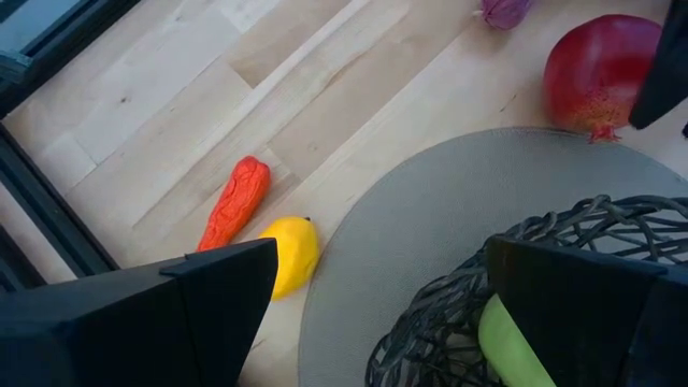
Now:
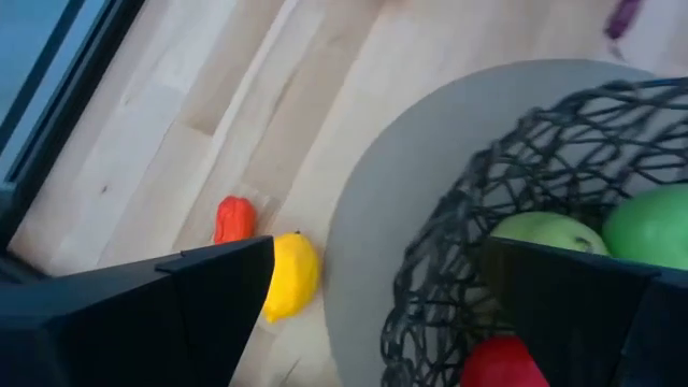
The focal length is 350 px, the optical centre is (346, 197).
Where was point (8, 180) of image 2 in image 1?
[24, 53]
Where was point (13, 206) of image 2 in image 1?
[23, 81]
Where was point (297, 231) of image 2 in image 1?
[306, 217]
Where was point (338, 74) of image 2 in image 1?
[401, 76]
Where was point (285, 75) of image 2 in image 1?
[349, 56]
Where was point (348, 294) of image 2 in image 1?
[334, 294]
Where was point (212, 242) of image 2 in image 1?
[216, 194]
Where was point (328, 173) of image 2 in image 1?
[356, 170]
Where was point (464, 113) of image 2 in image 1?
[510, 163]
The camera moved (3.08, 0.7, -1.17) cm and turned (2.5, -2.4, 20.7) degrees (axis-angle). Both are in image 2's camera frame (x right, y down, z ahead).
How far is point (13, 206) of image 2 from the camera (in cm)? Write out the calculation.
Same point in image 1: (23, 81)
Lens distortion: small
Corrected for the turn = (23, 81) rotated by (-2.5, 2.4, -20.7) degrees = (34, 215)
Shift in x = 34 − 13 = 21 px
Pixels from centre = 34 − 346 = -312 px
Depth = (focal length × move right − pixels from centre × move ahead) ÷ shift = (350 × 3.08 − (-312) × (-1.17)) ÷ 21 = (1078 − 365.04) ÷ 21 = 712.96 ÷ 21 = 34.0 cm
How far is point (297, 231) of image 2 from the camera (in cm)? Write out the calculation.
Same point in image 1: (306, 217)
Lens distortion: small
Corrected for the turn = (306, 217) rotated by (-2.5, 2.4, -20.7) degrees = (333, 242)
Shift in x = 333 − 297 = 36 px
Pixels from centre = 333 − 346 = -13 px
Depth = (focal length × move right − pixels from centre × move ahead) ÷ shift = (350 × 3.08 − (-13) × (-1.17)) ÷ 36 = (1078 − 15.21) ÷ 36 = 1062.79 ÷ 36 = 29.5 cm
